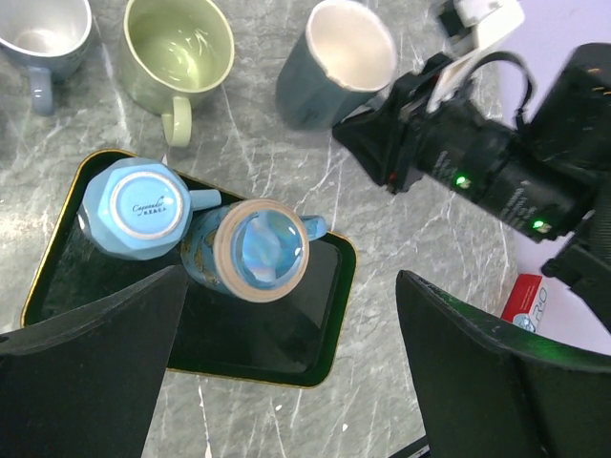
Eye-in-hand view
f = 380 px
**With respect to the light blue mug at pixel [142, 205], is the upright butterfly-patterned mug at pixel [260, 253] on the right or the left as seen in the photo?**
Right

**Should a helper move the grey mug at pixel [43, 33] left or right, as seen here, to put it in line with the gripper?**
Right

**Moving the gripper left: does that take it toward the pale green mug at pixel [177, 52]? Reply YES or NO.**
YES

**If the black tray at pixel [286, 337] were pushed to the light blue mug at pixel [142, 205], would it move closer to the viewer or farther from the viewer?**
Closer

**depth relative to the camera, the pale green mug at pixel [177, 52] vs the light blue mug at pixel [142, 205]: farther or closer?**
Farther

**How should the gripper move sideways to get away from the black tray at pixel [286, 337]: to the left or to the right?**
Right

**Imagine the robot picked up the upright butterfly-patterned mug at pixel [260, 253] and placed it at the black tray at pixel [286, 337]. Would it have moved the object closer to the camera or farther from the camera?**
Farther

